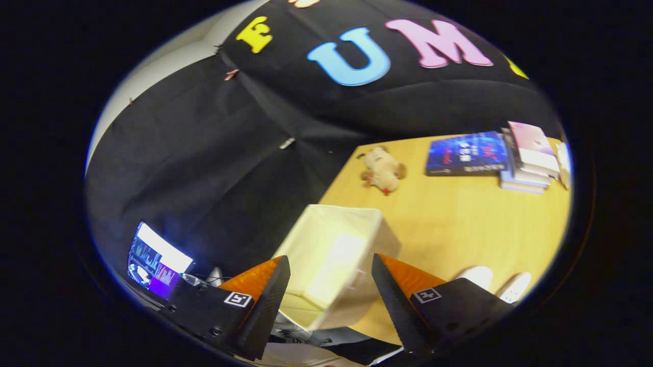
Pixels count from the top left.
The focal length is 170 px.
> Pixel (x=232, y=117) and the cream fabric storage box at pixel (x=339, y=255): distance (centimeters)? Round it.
roughly 98 cm
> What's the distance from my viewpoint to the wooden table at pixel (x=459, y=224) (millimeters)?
293 mm or so.
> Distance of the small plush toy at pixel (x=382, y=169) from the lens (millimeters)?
Roughly 511 mm from the viewpoint.
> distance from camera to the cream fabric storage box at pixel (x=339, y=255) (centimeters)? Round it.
Close to 43 cm.
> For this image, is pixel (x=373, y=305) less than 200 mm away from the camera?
no
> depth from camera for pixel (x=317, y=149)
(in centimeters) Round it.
Estimated at 100 cm.
